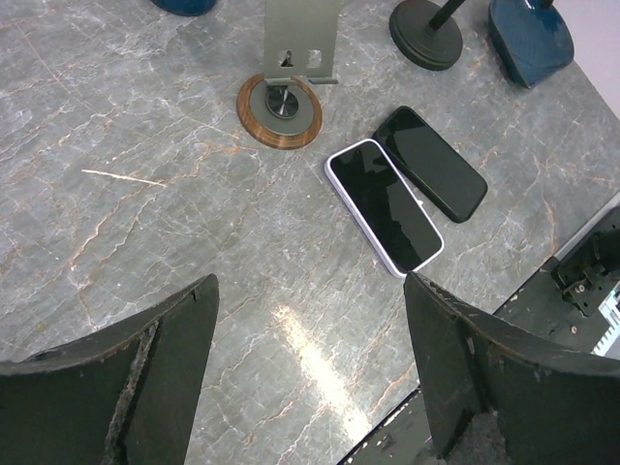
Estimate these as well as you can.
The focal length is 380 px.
If one arm comes in from the left edge of the photo and another from the right, which arm is farther from the black phone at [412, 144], right or left?
1: right
2: left
Answer:
2
If I rotate the picture 90 degrees clockwise, is the gripper below or above the black phone?
1: above
2: below
Answer:
1
